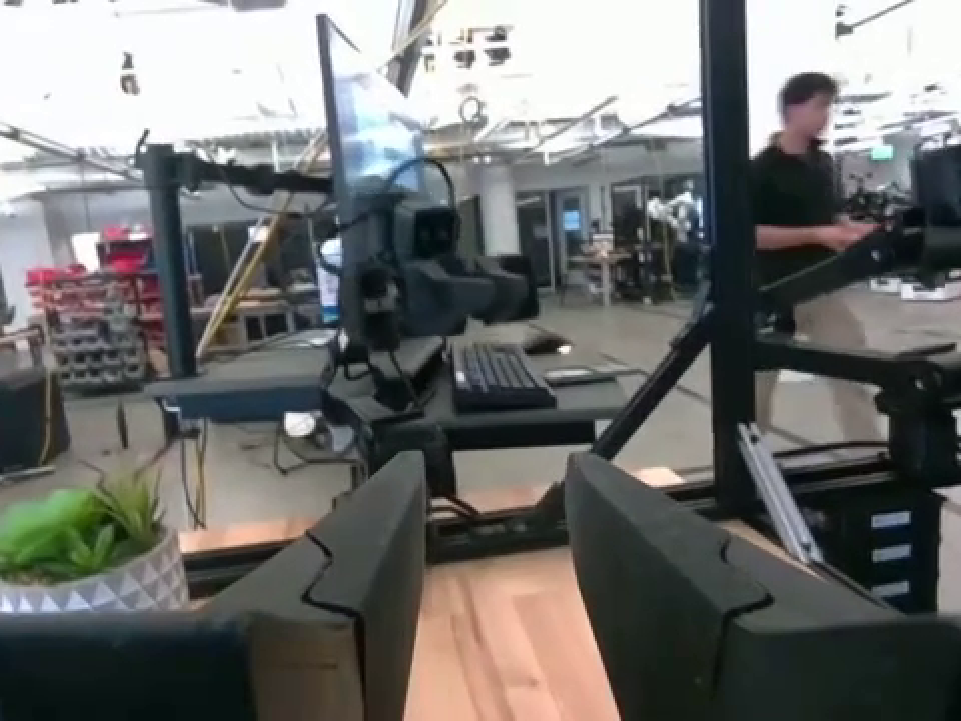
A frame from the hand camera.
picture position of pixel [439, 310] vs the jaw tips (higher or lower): Higher
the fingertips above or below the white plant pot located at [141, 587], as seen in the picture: Above
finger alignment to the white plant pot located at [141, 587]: Left 228mm, then down 257mm
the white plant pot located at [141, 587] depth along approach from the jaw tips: 290mm
